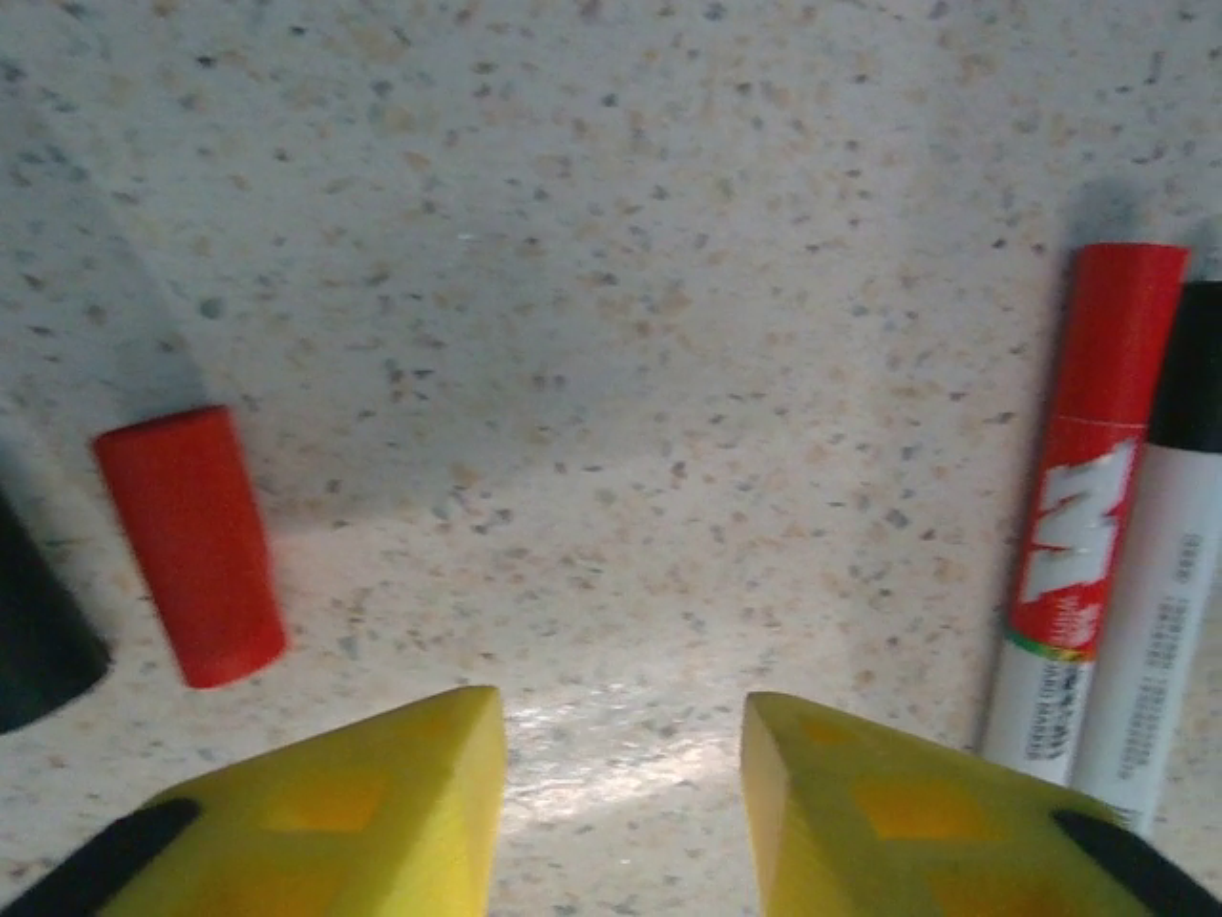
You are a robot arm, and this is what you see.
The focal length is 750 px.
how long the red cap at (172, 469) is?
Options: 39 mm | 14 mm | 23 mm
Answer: 39 mm
